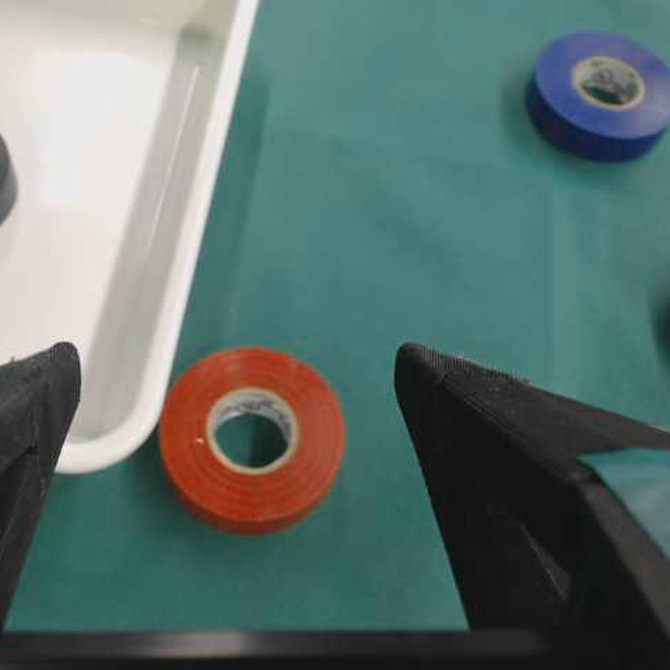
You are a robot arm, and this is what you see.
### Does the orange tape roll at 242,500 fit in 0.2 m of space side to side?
yes

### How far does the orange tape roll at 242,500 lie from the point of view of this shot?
0.339 m

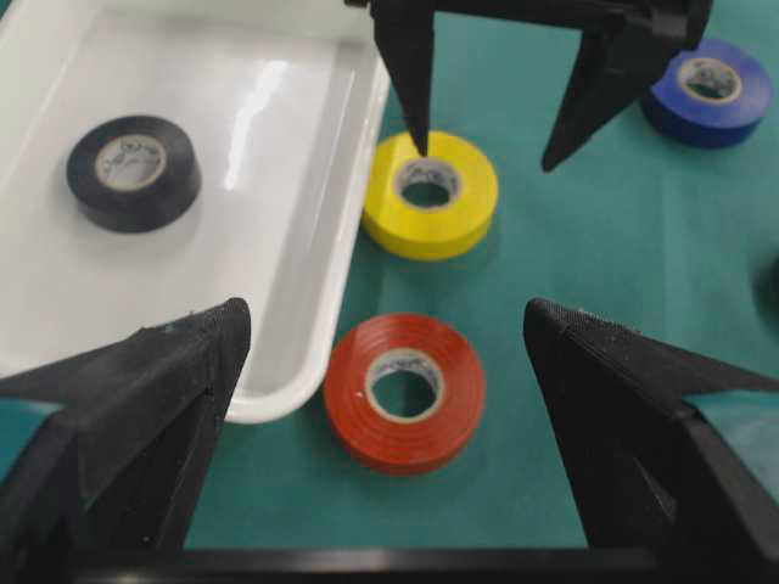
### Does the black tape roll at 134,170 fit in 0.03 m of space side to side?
no

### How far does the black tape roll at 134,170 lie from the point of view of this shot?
0.421 m

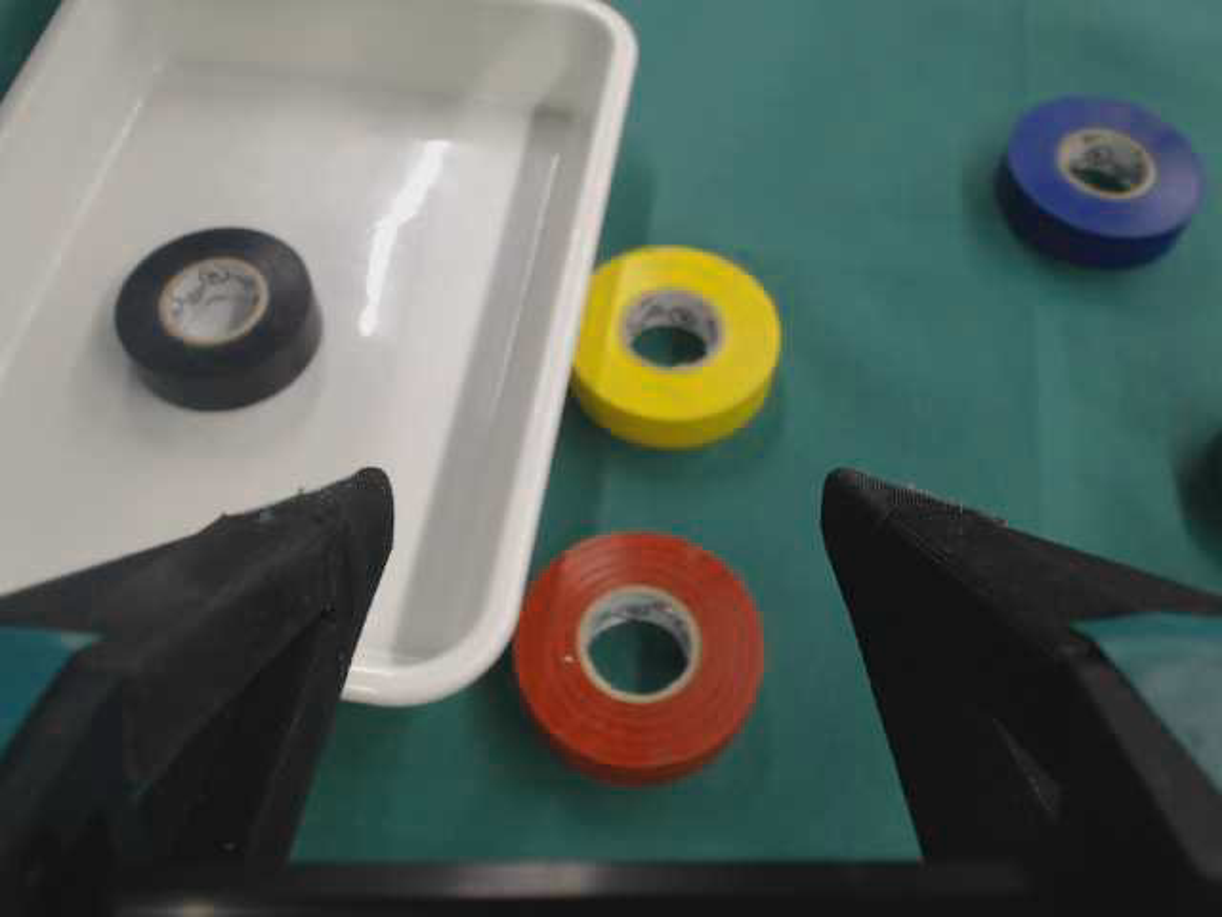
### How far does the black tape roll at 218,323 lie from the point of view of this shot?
0.423 m

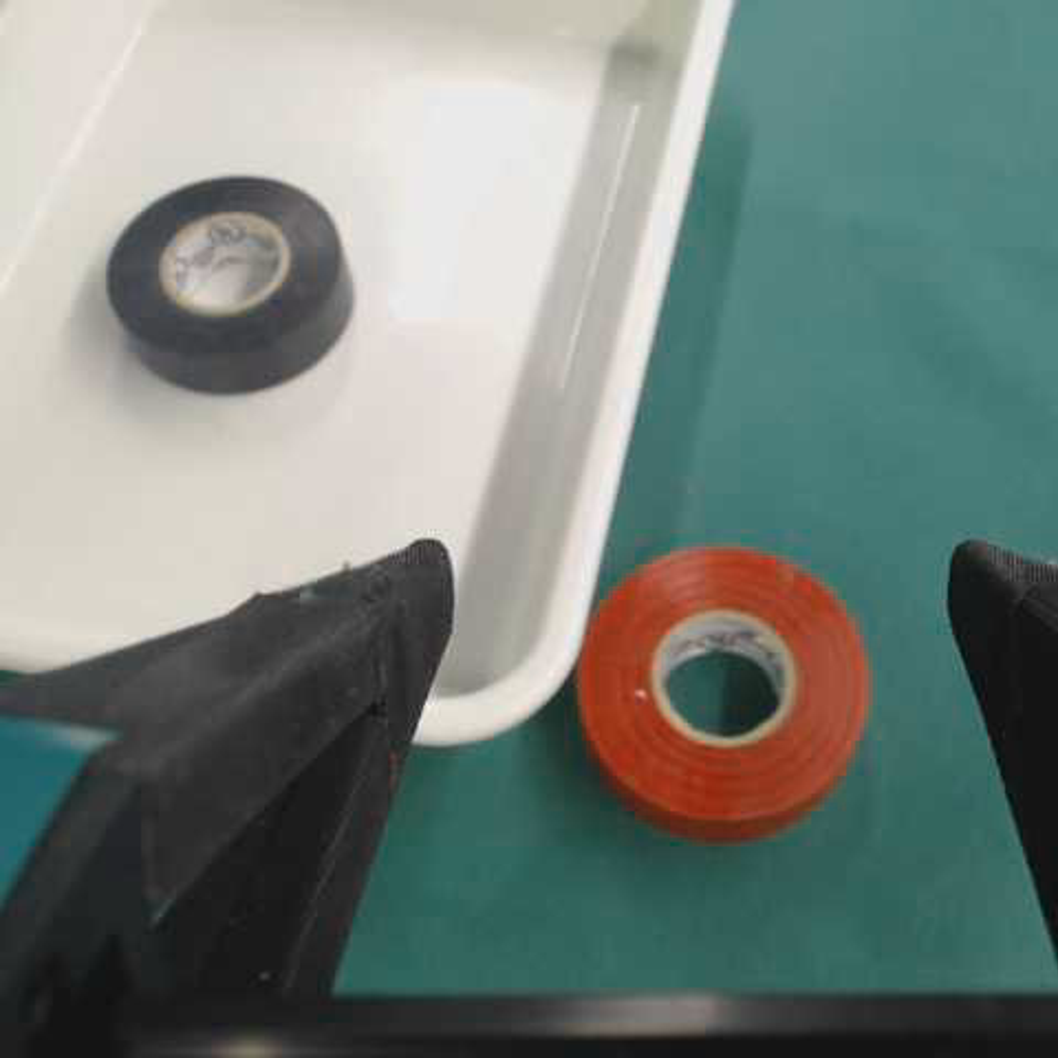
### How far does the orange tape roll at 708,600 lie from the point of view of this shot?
0.363 m

